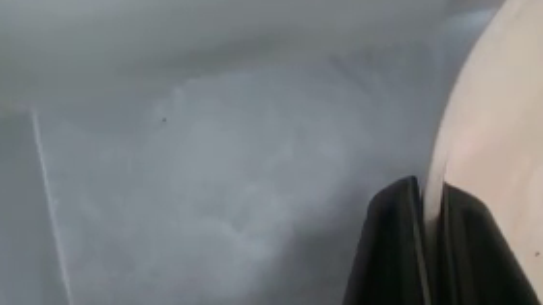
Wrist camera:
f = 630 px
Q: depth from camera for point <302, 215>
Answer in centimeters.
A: I'd estimate 68.5cm.
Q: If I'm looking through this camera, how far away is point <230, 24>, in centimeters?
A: It's roughly 49.2cm from the lens.
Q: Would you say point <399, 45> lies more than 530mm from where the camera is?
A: Yes.
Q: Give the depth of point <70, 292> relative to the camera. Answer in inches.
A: Point <70, 292> sits about 27.8in away.
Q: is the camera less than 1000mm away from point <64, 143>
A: Yes.
